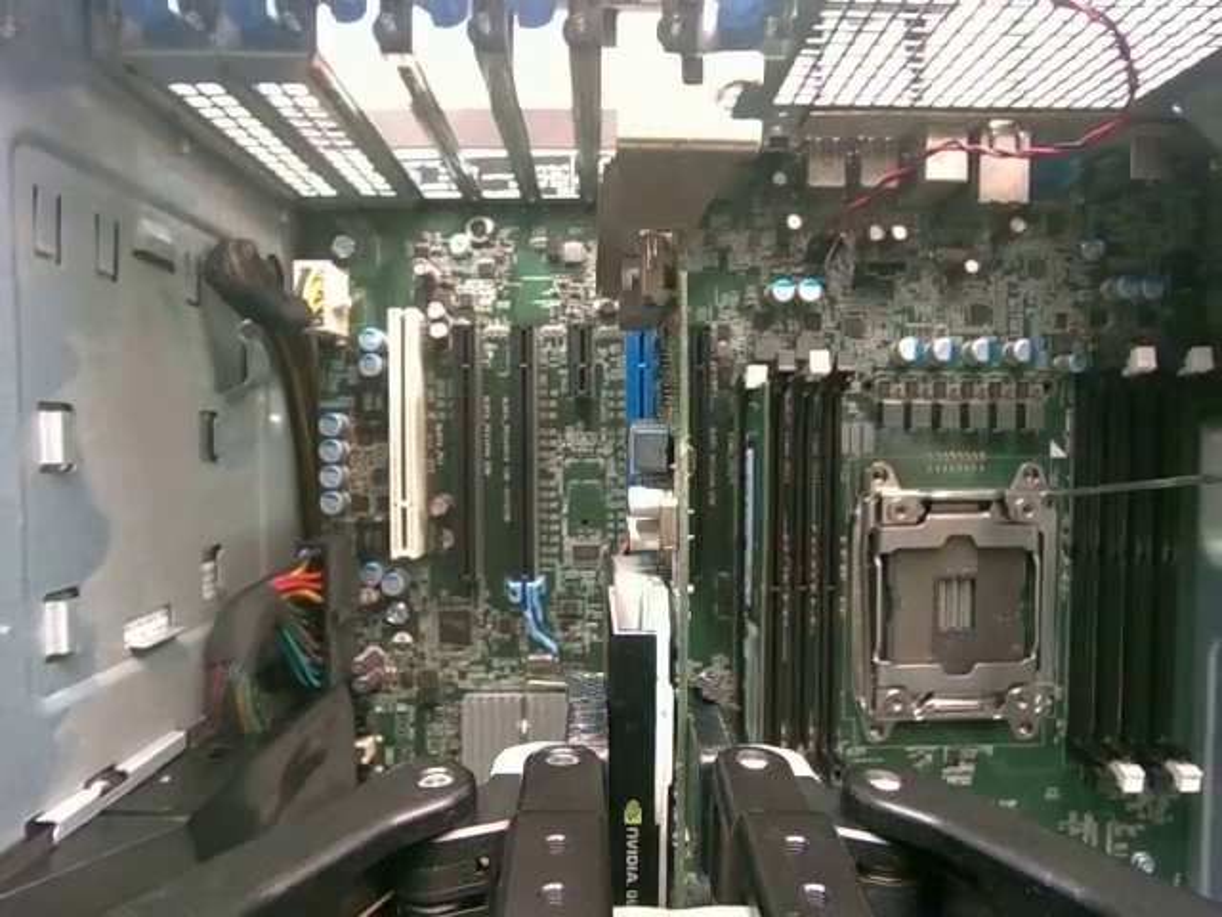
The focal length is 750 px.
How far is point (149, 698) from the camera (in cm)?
18.1
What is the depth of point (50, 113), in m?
0.149
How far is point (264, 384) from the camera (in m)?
0.245
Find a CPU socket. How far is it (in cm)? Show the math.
Pixel: (951, 583)
Edge pixels: (952, 491), (952, 719)
Apparent size = 719 - 491 = 228 px
Actual size ~ 8.3 cm
Distance = focal length * actual size / apparent size = 750 * 8.3 / 228 = 27.3 cm
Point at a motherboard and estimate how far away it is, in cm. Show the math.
Pixel: (919, 383)
Edge pixels: (356, 532), (1191, 518)
Apparent size = sqrt((1191 - 356)**2 + (532 - 518)**2) = 835 px
Actual size ~ 30.3 cm
Distance = focal length * actual size / apparent size = 750 * 30.3 / 835 = 27.2 cm
